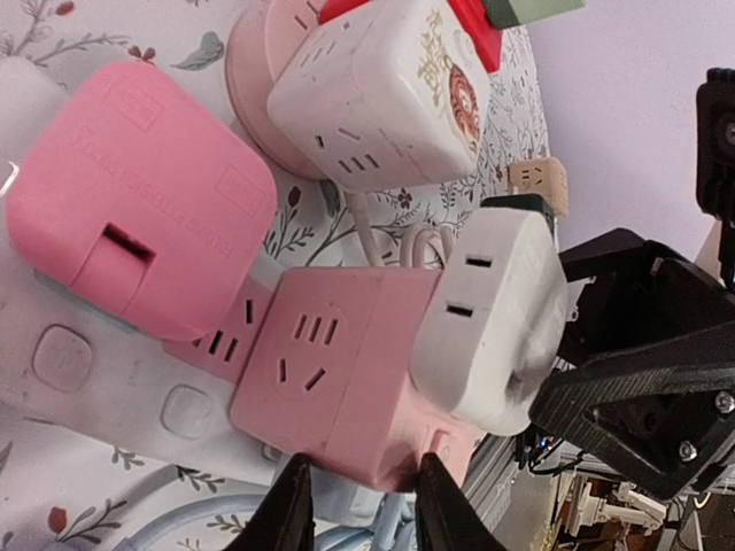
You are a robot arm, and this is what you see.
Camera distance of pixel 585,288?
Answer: 6.3 inches.
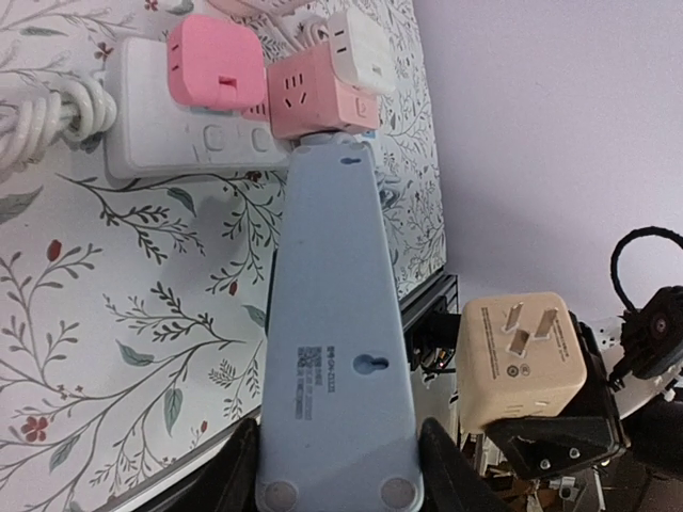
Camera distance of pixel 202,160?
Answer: 7.9 inches.
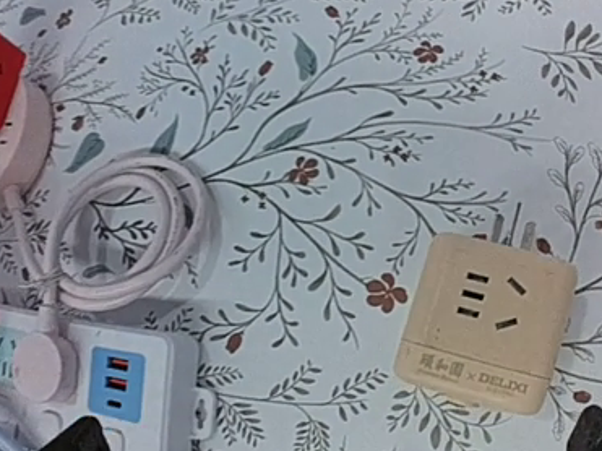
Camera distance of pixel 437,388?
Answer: 7.3 inches.
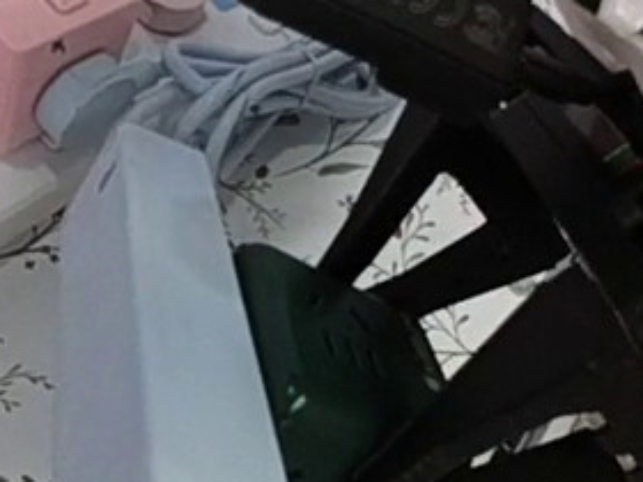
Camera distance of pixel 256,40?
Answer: 14.1 inches.
